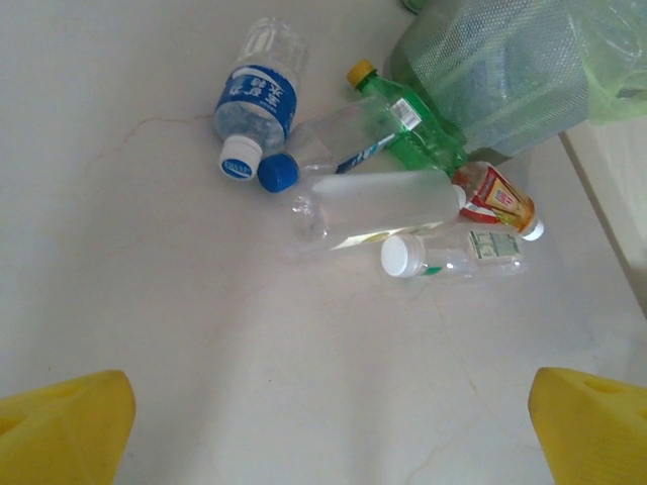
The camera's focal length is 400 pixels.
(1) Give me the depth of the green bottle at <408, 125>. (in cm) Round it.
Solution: 42
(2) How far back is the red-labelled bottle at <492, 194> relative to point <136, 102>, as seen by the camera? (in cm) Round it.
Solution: 11
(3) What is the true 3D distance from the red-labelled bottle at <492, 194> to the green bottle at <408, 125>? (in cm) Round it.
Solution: 12
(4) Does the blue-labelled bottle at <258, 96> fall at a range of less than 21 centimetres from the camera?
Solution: no
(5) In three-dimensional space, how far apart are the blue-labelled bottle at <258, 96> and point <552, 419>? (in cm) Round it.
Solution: 29
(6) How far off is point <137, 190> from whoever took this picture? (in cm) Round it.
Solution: 30
